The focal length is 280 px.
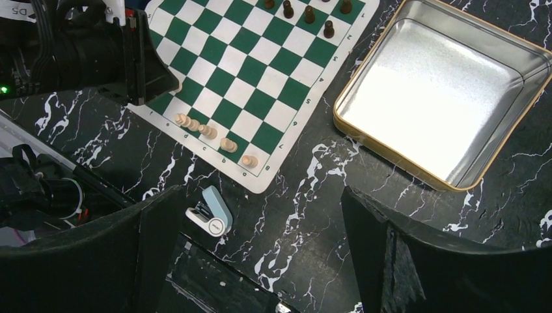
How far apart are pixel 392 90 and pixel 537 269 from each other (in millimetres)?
376

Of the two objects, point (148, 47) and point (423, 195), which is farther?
point (423, 195)

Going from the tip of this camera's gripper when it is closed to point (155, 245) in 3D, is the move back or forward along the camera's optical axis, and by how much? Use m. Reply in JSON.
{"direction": "back", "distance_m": 0.036}

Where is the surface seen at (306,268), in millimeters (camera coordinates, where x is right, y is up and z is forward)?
(41, -149, 384)

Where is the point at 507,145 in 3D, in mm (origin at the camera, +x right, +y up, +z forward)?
(291, 17, 352)

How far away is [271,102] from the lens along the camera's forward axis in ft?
1.36

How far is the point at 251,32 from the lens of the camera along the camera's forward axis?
430 mm

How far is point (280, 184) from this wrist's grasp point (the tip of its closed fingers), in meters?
0.25

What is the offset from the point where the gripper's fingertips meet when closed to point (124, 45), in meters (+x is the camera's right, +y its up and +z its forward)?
(-0.140, 0.128, 0.122)

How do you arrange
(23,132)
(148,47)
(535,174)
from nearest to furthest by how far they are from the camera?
(148,47) → (535,174) → (23,132)

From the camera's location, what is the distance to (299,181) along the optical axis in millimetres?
397

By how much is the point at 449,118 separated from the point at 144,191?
1.479 feet

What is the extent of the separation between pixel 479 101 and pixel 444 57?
73 mm

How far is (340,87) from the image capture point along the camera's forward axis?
1.307 ft

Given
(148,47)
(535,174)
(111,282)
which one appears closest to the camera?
(111,282)

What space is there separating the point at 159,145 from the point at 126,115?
0.08 metres

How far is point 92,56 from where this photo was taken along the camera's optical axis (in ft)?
0.84

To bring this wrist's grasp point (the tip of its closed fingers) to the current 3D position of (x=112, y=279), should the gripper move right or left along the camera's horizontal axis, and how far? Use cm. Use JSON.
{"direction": "left", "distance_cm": 4.1}

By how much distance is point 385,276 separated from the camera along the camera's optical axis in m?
0.09

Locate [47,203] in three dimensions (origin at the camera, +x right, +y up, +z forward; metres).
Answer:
(-0.308, -0.059, 0.376)

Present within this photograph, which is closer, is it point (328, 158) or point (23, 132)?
point (328, 158)

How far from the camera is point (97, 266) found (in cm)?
7.6

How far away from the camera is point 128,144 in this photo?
45.5cm

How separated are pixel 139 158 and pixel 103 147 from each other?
73 mm

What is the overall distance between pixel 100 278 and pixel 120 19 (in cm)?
26.4

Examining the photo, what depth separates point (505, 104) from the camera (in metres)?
0.35

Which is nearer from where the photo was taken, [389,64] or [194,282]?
[389,64]
